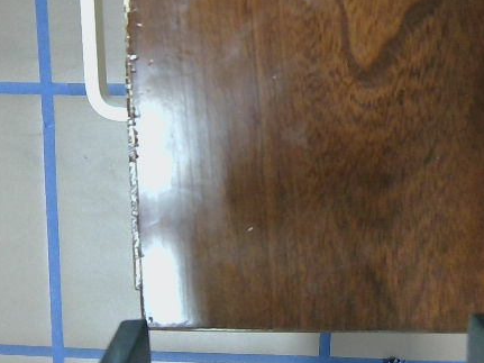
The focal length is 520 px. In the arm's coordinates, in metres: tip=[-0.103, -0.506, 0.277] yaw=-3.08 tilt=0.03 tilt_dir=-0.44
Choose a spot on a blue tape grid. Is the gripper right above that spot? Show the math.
Blue tape grid: pixel (48, 89)
Going straight down, the gripper lands at: (298, 255)
Gap right in the image ≈ -0.202 m
Gap up in the image ≈ 0.079 m
Image right, in the arm's axes = (cos(yaw), sin(yaw)) = (cos(-3.08), sin(-3.08)) = (-0.998, -0.062)
Image up, in the arm's axes = (-sin(yaw), cos(yaw)) = (0.062, -0.998)
Move = gap right · image right + gap up · image up = -0.202 · (-0.998, -0.062) + 0.079 · (0.062, -0.998) = (0.206, -0.066) m
Goal = tip + move = (-0.103, -0.506) + (0.206, -0.066) = (0.103, -0.572) m
Distance to move = √(0.206² + (-0.066)²) = 0.216 m
Lined up (within 0.02 m)? 0.216 ≥ 0.02, so no
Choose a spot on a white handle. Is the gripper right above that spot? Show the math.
White handle: pixel (98, 97)
Going straight down, the gripper lands at: (298, 255)
Gap right in the image ≈ -0.104 m
Gap up in the image ≈ 0.072 m
Image right, in the arm's axes = (cos(yaw), sin(yaw)) = (cos(-3.08), sin(-3.08)) = (-0.998, -0.062)
Image up, in the arm's axes = (-sin(yaw), cos(yaw)) = (0.062, -0.998)
Move = gap right · image right + gap up · image up = -0.104 · (-0.998, -0.062) + 0.072 · (0.062, -0.998) = (0.108, -0.065) m
Goal = tip + move = (-0.103, -0.506) + (0.108, -0.065) = (0.005, -0.571) m
Distance to move = √(0.108² + (-0.065)²) = 0.126 m
Lined up (within 0.02 m)? 0.126 ≥ 0.02, so no
